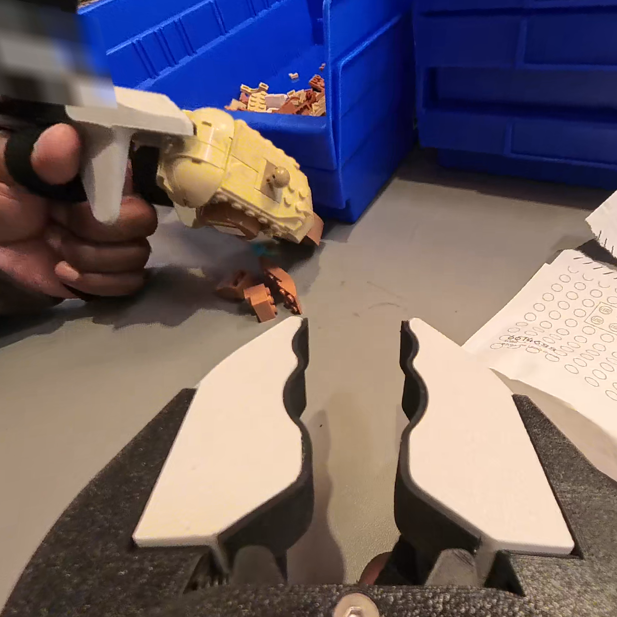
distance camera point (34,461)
~8.7 inches.
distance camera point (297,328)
~4.7 inches.
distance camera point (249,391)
~3.7 inches.
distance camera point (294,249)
~11.4 inches.
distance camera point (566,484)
~2.5 inches.
